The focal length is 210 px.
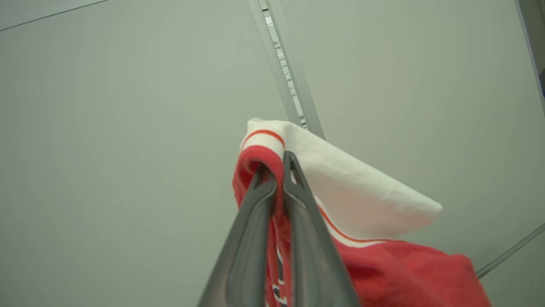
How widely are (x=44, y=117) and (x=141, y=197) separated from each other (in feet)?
1.01

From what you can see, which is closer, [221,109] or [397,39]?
[221,109]

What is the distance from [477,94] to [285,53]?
652 millimetres

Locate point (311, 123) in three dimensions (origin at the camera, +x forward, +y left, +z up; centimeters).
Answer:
(58.7, -11.1, 6.5)

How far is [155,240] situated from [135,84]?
40.0cm

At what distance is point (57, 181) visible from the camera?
1.610ft

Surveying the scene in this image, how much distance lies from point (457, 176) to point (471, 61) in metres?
0.39

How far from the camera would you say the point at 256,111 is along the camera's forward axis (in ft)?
1.85

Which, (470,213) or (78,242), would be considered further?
(470,213)

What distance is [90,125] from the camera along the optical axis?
0.50 m

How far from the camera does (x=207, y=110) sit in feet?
1.79

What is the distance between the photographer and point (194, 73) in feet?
1.78

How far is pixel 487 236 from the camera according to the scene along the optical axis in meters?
0.66

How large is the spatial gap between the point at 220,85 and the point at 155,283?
542 mm

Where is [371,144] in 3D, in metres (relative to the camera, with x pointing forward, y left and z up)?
(0.603, -0.290, 0.005)

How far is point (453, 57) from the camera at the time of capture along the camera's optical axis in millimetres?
657

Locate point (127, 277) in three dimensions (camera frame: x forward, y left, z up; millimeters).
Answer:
(509, 367, -332)

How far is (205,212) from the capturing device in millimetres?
539

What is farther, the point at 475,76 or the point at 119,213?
the point at 475,76

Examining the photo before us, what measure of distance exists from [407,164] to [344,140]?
0.21 metres

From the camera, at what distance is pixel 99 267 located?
1.642ft
